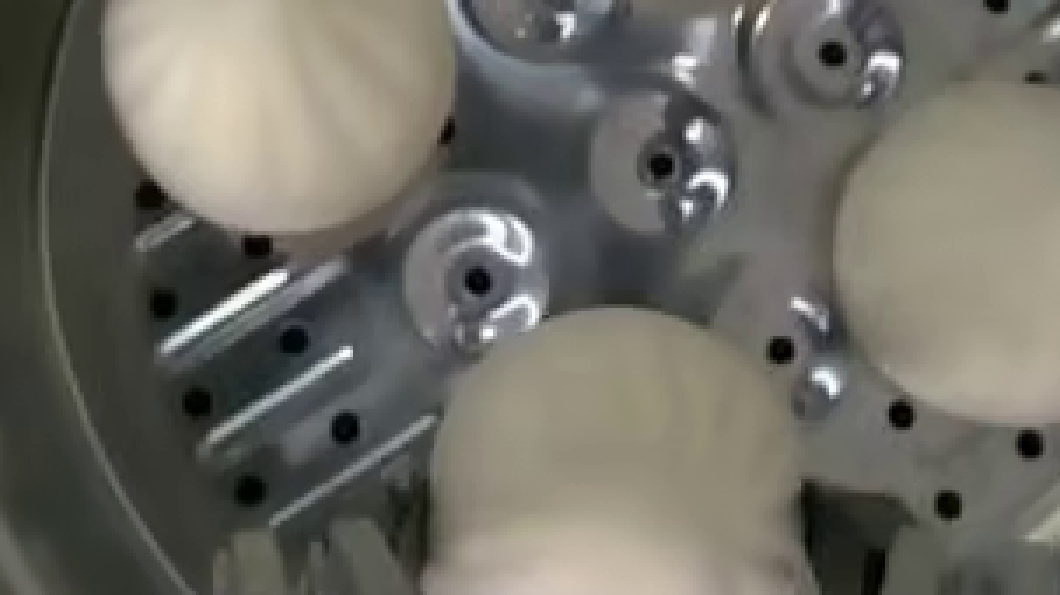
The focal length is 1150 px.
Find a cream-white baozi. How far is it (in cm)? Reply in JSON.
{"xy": [281, 43], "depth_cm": 23.3}
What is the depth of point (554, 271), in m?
0.269
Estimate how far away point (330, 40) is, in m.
0.237
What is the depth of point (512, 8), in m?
0.277
